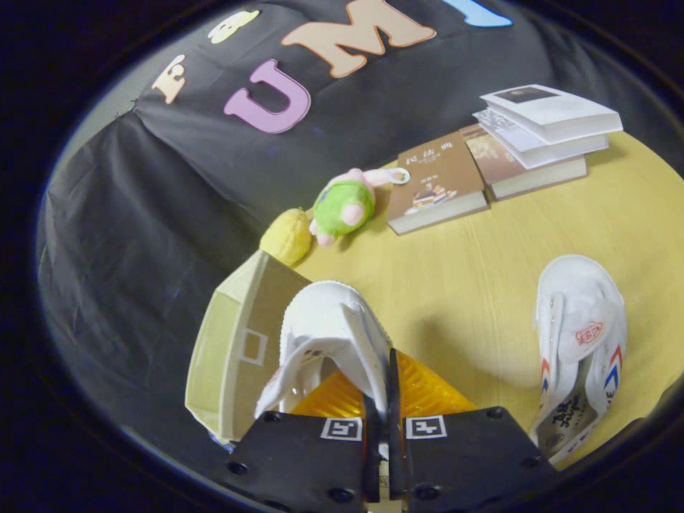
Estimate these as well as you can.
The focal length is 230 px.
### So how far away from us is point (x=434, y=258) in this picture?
0.316 meters

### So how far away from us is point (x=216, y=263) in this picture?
0.895 meters

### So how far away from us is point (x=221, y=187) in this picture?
0.968 meters

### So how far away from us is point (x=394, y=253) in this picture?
0.379 meters

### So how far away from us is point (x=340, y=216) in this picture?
0.436 meters

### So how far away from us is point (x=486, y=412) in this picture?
0.053 meters

